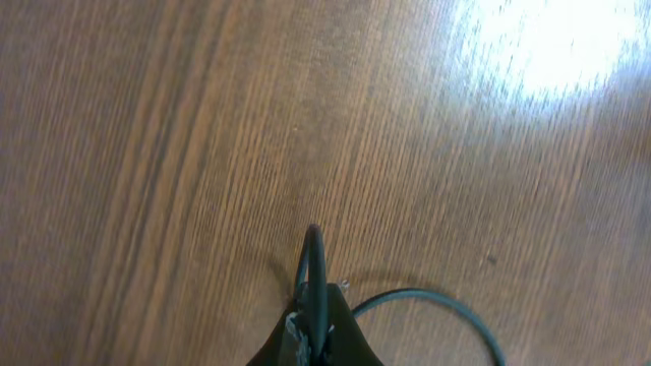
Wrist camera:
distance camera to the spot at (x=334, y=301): 3 inches
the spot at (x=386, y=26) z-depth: 6 inches
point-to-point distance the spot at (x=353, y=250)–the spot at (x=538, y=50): 5 inches
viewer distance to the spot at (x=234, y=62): 6 inches
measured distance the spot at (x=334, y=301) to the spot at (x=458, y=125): 4 inches
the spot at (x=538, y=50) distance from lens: 6 inches
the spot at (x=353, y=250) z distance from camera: 6 inches
